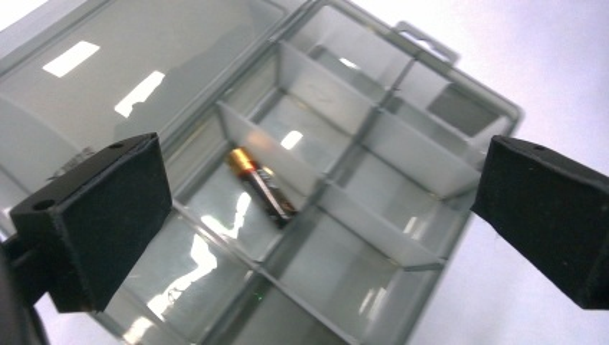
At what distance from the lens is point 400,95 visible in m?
0.21

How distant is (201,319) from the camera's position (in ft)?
0.50

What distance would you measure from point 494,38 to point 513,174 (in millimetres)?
220

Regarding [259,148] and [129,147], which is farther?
[259,148]

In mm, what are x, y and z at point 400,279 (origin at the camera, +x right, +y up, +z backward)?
(52, -58, -169)

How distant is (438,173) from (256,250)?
107 millimetres

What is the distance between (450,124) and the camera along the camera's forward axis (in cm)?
20.3

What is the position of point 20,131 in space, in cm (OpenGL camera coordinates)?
(-15.5, 2.3, -16.9)

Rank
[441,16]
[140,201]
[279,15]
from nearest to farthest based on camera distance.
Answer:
[140,201], [279,15], [441,16]

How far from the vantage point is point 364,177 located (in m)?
0.19

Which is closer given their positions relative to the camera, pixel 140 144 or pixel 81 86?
pixel 140 144

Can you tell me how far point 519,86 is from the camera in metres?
0.23

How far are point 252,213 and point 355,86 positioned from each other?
108 millimetres

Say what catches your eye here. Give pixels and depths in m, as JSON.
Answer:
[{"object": "box", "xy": [401, 144], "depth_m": 0.170}, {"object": "copper-and-black battery", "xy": [262, 189], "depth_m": 0.165}]

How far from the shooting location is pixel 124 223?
0.07 m

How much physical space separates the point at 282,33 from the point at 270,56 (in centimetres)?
1.4

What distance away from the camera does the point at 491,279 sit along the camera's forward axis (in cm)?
17.6

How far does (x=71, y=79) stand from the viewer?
185 mm
